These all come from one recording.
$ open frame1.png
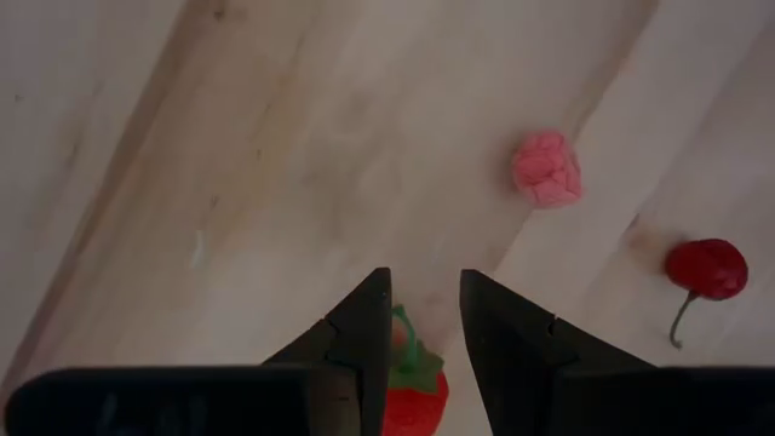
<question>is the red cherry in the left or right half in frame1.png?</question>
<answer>right</answer>
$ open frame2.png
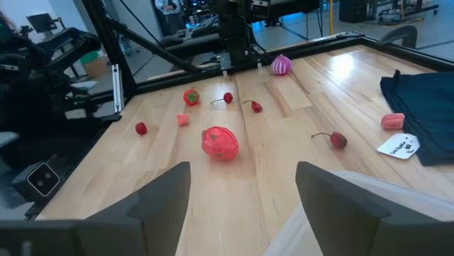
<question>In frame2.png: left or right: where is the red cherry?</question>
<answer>left</answer>
